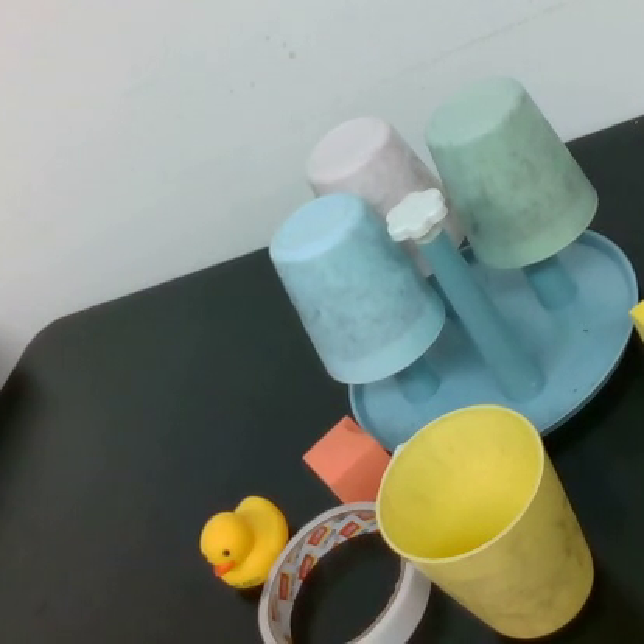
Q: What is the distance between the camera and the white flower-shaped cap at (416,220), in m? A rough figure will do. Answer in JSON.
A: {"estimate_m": 0.44}
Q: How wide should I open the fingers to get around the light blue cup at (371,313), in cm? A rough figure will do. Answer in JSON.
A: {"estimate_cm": 7}
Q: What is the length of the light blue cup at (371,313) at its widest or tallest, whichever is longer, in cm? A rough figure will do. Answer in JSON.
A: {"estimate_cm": 10}
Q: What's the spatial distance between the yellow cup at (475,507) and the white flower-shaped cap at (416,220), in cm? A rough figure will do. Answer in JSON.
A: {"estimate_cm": 13}
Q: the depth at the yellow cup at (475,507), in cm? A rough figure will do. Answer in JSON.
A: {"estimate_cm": 42}
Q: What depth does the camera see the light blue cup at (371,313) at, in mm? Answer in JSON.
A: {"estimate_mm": 467}
